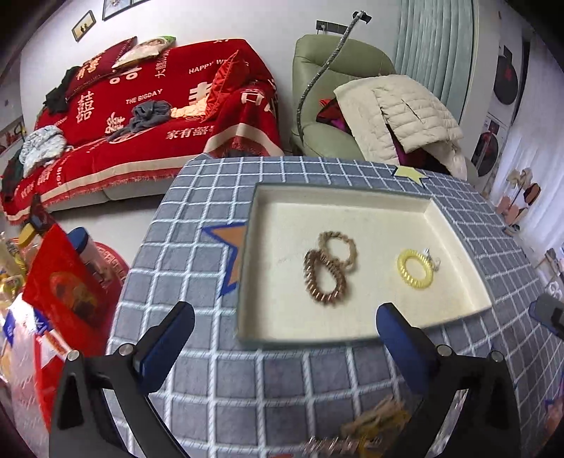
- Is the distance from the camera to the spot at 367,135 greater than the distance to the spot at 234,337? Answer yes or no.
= Yes
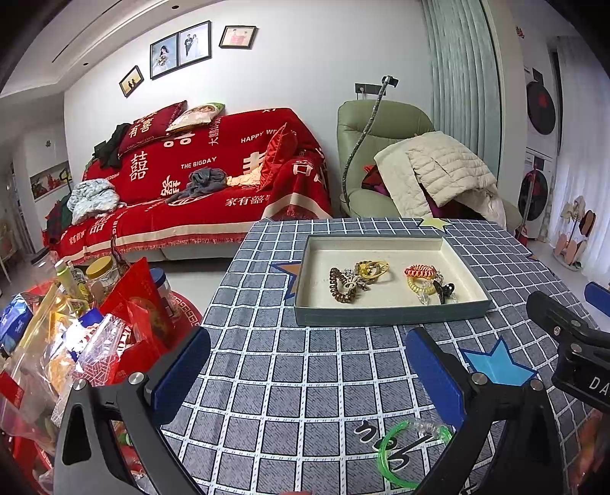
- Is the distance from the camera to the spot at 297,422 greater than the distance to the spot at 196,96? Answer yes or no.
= No
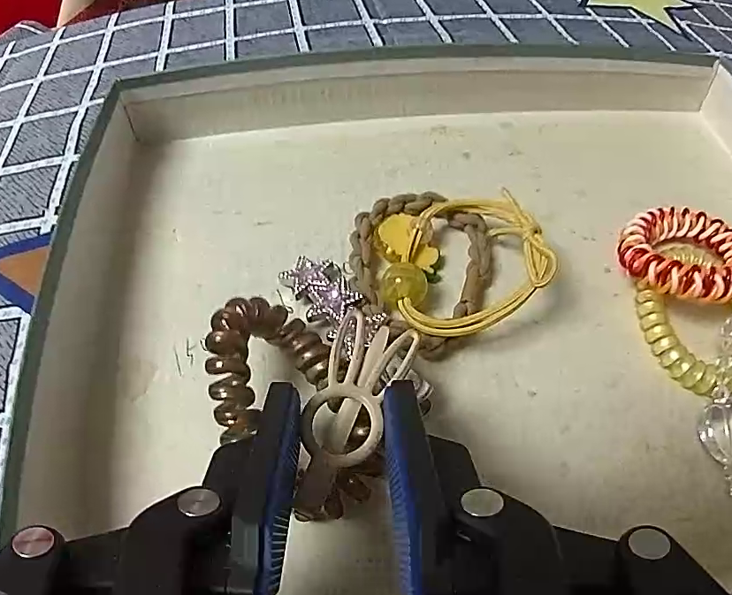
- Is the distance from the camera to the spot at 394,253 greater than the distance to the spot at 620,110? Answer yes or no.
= No
